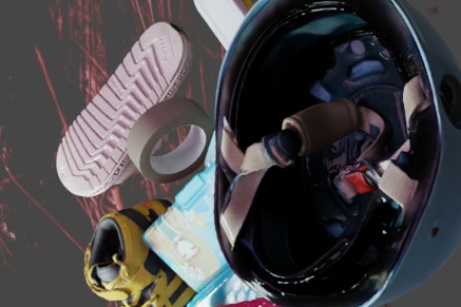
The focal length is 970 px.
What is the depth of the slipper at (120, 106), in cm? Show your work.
Edges: (187, 39), (68, 191)
Real size parallel to the image plane ≈ 22.2 cm
Size in pixels = √((187 - 68)² + (191 - 39)²) = 193 px
Depth = focal length × real size / size in pixels = 970 × 22.2 / 193 = 111.6 cm
